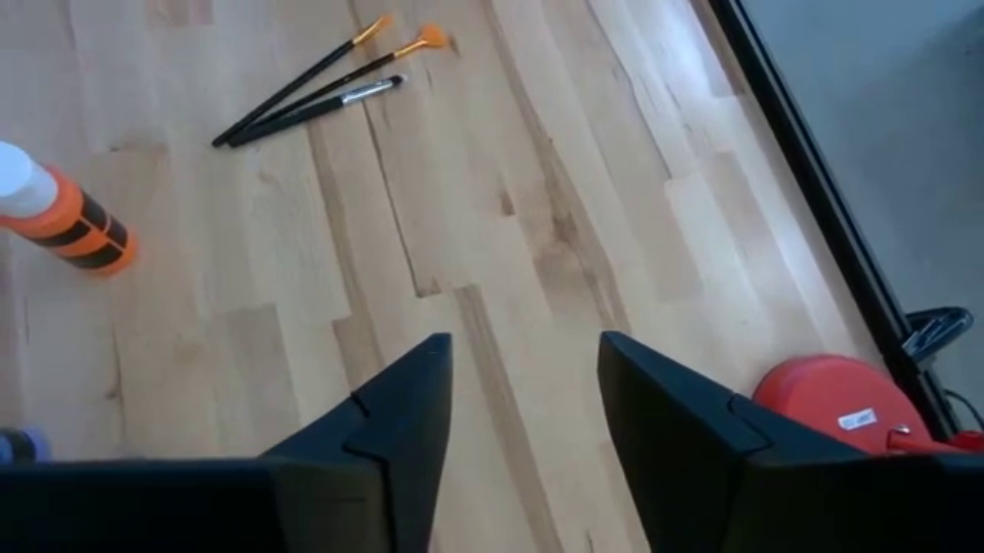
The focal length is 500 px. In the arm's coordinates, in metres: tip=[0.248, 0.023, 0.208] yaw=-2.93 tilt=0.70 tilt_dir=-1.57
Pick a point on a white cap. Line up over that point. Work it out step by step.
White cap: pixel (28, 186)
Spot straight below the gripper: (444, 413)
Offset right in the picture ≈ -0.191 m
Offset up in the picture ≈ 0.085 m
Picture right, in the arm's axes = (cos(yaw), sin(yaw)) = (cos(-2.93), sin(-2.93)) = (-0.978, -0.210)
Picture up, in the arm's axes = (-sin(yaw), cos(yaw)) = (0.210, -0.978)
Move = offset right × picture right + offset up × picture up = -0.191 × (-0.978, -0.210) + 0.085 × (0.210, -0.978) = (0.205, -0.043) m
New position = tip + move = (0.248, 0.023) + (0.205, -0.043) = (0.453, -0.020) m
Distance to move = √(0.205² + (-0.043)²) = 0.209 m
Lined up before the move (within 0.02 m)? 0.209 ≥ 0.02, so no
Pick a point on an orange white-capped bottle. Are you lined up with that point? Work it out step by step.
Orange white-capped bottle: pixel (49, 212)
Spot straight below the gripper: (444, 413)
Offset right in the picture ≈ -0.193 m
Offset up in the picture ≈ 0.081 m
Picture right, in the arm's axes = (cos(yaw), sin(yaw)) = (cos(-2.93), sin(-2.93)) = (-0.978, -0.210)
Picture up, in the arm's axes = (-sin(yaw), cos(yaw)) = (0.210, -0.978)
Move = offset right × picture right + offset up × picture up = -0.193 × (-0.978, -0.210) + 0.081 × (0.210, -0.978) = (0.206, -0.039) m
New position = tip + move = (0.248, 0.023) + (0.206, -0.039) = (0.454, -0.016) m
Distance to move = √(0.206² + (-0.039)²) = 0.210 m
Lined up (within 0.02 m)? 0.210 ≥ 0.02, so no
